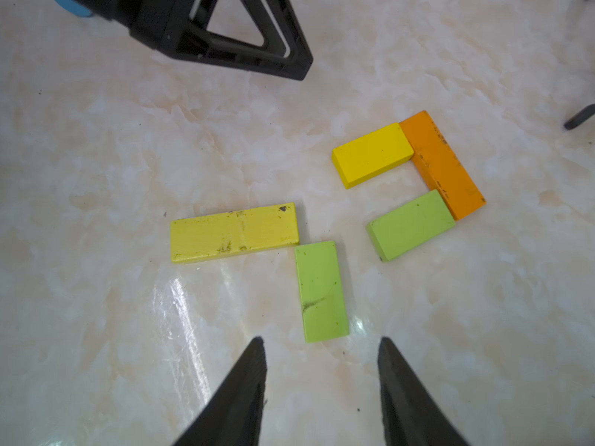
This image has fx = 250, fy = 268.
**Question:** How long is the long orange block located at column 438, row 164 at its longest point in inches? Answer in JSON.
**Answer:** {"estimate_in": 3.4}

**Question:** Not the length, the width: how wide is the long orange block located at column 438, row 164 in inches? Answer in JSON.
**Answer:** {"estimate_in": 1.2}

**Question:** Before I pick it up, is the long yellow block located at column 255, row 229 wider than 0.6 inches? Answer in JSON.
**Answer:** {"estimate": true}

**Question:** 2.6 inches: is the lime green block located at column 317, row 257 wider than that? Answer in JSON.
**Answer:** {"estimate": false}

